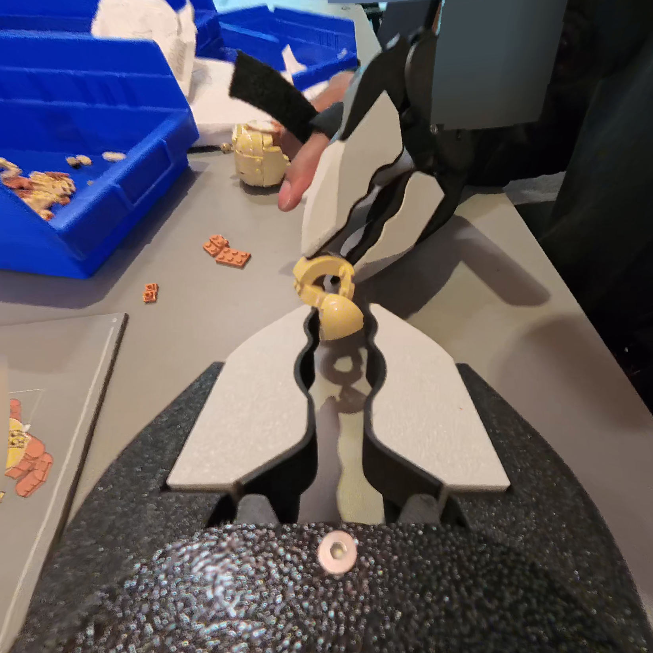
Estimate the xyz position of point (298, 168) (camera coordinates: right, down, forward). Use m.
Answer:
(-0.014, -0.088, 0.182)

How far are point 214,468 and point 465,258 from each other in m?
0.251

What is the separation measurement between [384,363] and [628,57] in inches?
7.23

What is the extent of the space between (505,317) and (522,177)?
194 millimetres

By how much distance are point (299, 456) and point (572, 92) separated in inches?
14.33

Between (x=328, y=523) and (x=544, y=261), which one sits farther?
(x=544, y=261)

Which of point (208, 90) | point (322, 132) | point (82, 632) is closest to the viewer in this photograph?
point (82, 632)

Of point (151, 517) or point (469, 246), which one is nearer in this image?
point (151, 517)

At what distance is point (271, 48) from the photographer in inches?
23.59

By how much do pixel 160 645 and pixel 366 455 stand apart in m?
0.045

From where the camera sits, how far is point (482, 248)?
0.264m

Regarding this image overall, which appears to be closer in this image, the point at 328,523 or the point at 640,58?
the point at 328,523

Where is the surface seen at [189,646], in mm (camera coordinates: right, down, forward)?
(-17, 40, 40)

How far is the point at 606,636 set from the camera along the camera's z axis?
0.040 m

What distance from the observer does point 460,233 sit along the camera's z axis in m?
0.276

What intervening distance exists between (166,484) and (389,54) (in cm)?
20.7

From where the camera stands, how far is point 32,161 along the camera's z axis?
376 millimetres

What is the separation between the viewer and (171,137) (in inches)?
12.03

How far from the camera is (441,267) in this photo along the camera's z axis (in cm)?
25.3

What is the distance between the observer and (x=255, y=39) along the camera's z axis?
1.992 feet

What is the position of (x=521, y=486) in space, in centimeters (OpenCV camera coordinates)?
(3.8, 3.1, 5.9)

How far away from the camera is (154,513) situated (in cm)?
5.8

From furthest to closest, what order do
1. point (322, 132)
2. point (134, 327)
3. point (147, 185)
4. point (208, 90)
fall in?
point (208, 90) > point (147, 185) > point (134, 327) > point (322, 132)
